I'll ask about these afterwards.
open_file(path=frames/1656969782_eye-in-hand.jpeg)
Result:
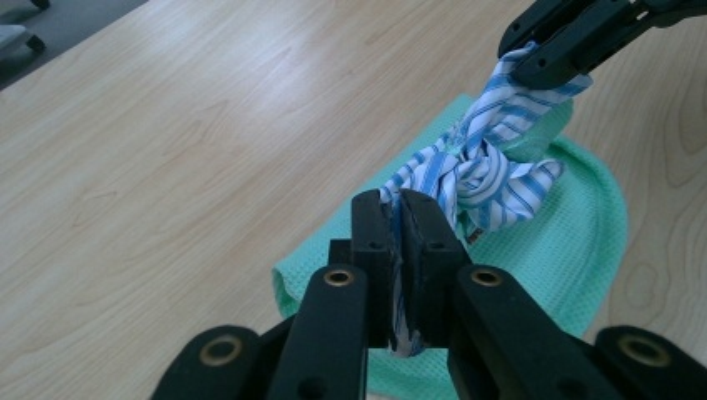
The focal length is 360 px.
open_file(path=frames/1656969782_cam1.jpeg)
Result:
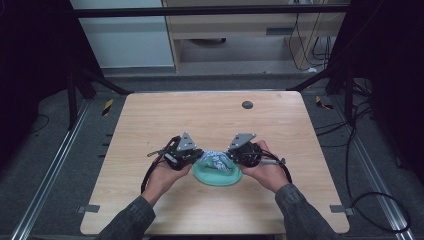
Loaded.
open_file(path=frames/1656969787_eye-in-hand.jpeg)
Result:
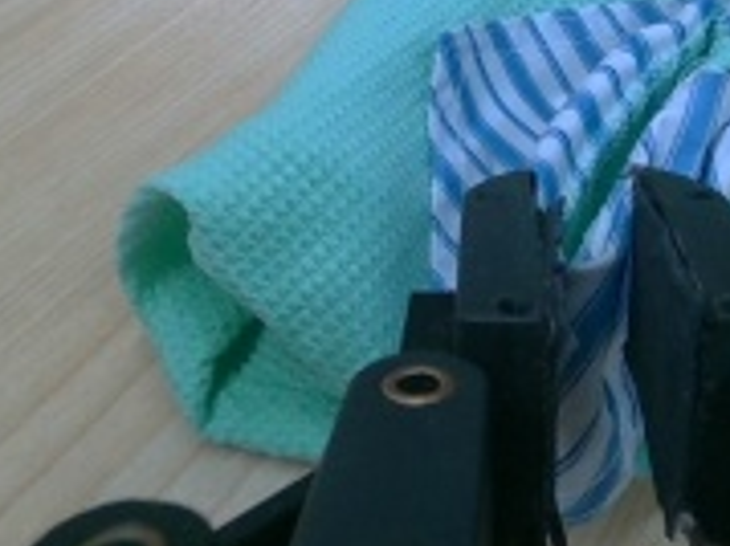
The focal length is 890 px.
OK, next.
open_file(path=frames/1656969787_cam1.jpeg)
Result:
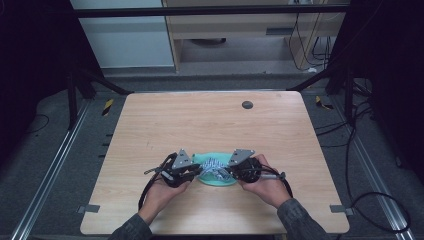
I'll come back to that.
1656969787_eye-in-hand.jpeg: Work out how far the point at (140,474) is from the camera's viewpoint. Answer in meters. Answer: 0.162 meters.
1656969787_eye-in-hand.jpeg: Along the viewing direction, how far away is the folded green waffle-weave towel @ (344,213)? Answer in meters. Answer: 0.143 meters.
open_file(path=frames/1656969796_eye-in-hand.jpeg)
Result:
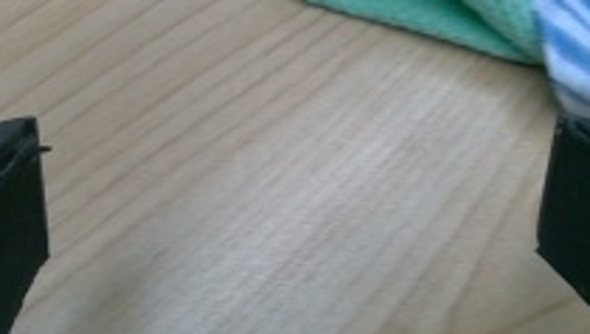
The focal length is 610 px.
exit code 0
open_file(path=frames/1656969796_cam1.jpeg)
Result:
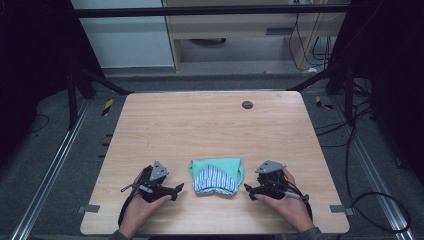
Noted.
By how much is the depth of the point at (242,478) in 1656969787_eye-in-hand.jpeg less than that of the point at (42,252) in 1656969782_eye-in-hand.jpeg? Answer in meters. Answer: 0.059 meters.
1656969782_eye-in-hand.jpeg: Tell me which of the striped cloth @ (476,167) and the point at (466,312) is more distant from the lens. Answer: The striped cloth @ (476,167).
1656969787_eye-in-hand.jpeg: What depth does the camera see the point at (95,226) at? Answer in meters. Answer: 0.189 meters.
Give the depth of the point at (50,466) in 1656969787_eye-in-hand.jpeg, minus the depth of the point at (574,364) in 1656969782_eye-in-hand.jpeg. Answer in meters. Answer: 0.116 meters.
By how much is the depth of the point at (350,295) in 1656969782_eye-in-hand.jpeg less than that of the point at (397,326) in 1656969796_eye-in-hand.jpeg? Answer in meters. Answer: 0.056 meters.
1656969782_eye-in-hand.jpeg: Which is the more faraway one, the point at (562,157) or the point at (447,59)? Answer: The point at (447,59).
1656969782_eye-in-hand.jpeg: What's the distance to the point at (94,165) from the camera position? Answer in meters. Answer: 0.251 meters.
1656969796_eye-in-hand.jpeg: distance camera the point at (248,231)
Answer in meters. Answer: 0.128 meters.
